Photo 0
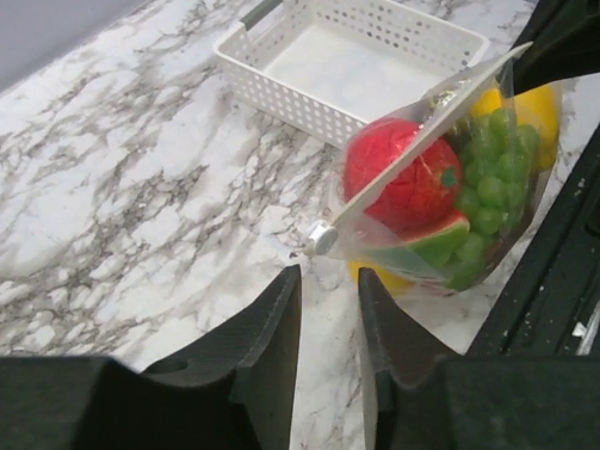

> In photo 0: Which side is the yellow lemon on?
right
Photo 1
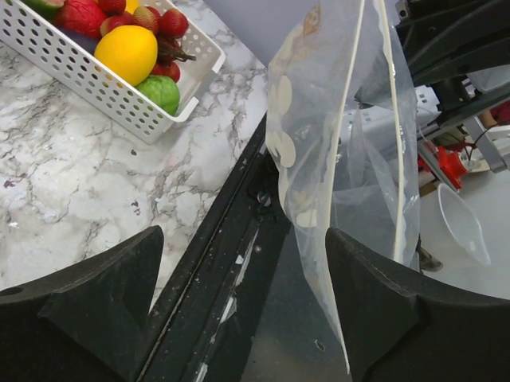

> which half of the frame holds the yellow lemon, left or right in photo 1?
left
